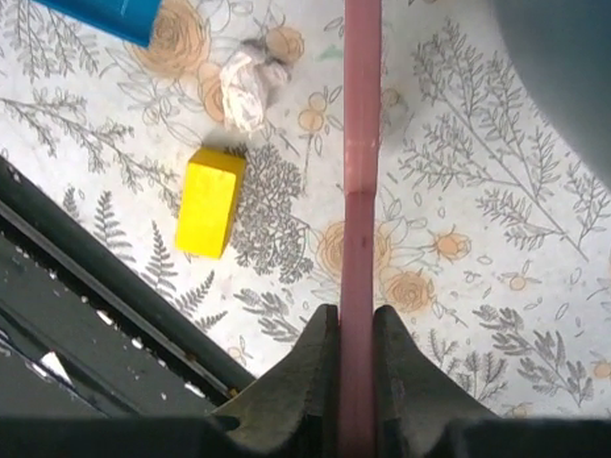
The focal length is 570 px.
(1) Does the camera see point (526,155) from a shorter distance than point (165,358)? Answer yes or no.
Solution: yes
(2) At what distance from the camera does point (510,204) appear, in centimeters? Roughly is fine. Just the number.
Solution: 30
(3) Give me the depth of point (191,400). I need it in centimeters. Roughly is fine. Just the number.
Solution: 38
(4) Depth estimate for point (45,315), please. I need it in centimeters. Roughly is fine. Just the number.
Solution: 36
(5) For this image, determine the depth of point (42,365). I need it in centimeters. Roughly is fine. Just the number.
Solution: 38
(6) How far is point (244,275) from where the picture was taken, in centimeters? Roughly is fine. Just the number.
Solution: 34
